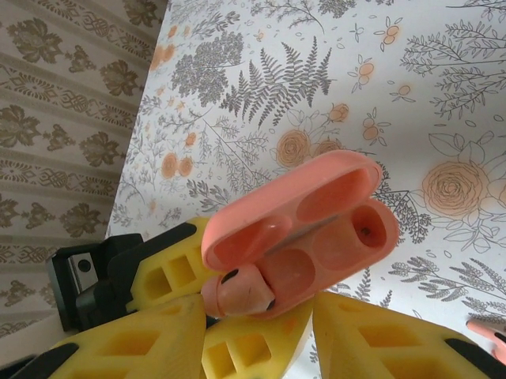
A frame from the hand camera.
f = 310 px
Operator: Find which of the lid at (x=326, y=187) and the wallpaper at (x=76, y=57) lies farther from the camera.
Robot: the wallpaper
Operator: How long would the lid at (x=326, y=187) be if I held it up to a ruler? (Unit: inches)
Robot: 2.2 inches
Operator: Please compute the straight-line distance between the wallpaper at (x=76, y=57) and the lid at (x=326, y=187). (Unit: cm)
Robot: 59.6 centimetres
